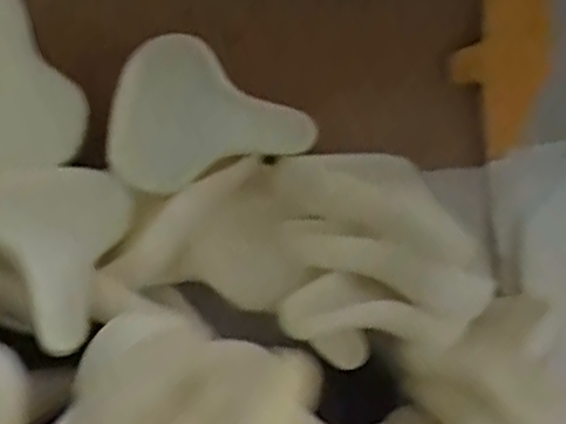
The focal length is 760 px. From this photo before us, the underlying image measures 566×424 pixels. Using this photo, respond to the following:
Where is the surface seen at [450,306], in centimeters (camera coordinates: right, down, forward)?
(18.4, 10.4, 83.1)

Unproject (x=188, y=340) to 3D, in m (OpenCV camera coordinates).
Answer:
(-0.095, 0.128, 0.752)

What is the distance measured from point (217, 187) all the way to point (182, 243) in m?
0.086

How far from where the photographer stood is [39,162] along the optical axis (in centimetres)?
97.1

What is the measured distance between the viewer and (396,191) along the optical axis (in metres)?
0.798

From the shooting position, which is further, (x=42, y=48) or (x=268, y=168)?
(x=42, y=48)

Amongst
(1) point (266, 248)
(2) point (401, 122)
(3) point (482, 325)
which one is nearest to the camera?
(3) point (482, 325)

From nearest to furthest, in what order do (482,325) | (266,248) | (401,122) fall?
1. (482,325)
2. (266,248)
3. (401,122)

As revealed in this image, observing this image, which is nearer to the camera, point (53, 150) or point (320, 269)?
point (320, 269)

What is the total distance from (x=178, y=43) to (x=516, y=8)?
44.1cm

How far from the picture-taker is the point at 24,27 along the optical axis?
956mm

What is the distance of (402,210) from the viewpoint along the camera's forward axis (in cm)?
81.1

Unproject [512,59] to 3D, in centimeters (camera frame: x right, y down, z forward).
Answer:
(31.5, -21.0, 104.0)

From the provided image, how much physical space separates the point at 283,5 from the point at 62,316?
45.6cm

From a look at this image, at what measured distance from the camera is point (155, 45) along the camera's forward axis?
2.914 feet

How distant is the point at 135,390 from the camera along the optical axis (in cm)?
72.7

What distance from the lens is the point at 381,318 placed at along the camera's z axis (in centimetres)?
87.4

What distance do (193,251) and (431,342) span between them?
1.010 feet

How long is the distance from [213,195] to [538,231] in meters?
0.619

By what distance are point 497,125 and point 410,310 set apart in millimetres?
399

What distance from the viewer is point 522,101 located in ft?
3.365

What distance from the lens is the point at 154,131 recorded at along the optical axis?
909 mm
